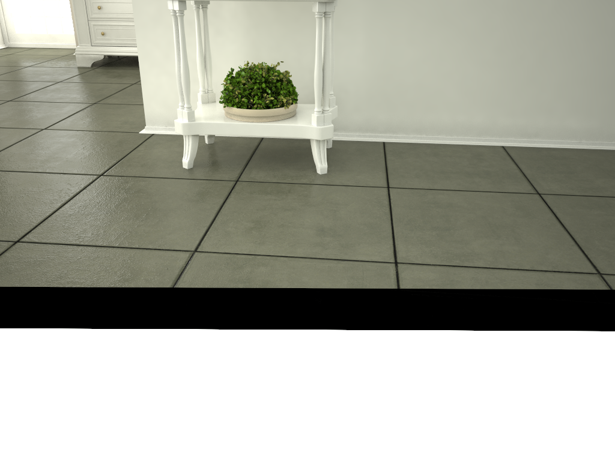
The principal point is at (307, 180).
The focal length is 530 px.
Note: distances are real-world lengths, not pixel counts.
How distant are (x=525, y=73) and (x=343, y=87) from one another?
0.86 m

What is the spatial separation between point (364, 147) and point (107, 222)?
1277 mm

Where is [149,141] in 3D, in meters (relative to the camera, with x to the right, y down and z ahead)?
(-0.80, -0.20, 2.67)

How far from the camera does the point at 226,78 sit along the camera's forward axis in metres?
2.30

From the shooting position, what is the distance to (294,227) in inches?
70.8

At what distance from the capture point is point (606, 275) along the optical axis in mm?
1524

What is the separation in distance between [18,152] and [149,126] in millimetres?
631

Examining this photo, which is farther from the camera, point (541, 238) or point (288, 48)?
point (288, 48)

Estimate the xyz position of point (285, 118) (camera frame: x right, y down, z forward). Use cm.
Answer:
(-9, -27, 228)

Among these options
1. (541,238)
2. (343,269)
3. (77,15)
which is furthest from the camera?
(77,15)

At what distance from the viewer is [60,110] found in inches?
127

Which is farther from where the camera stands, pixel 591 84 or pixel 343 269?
pixel 591 84

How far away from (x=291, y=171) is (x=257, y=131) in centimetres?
23

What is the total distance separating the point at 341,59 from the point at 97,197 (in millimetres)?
1289

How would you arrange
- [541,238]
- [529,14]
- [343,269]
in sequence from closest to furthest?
[343,269] → [541,238] → [529,14]

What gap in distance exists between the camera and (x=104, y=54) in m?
4.56

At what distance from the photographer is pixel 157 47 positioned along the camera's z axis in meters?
2.65

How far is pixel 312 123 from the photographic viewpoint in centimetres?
220

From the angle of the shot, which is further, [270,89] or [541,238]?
[270,89]

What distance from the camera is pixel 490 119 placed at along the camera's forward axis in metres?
2.61

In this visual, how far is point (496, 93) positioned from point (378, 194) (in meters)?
0.94

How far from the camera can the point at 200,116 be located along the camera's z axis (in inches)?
91.0

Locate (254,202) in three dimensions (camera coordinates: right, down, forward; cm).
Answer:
(-20, 8, 199)
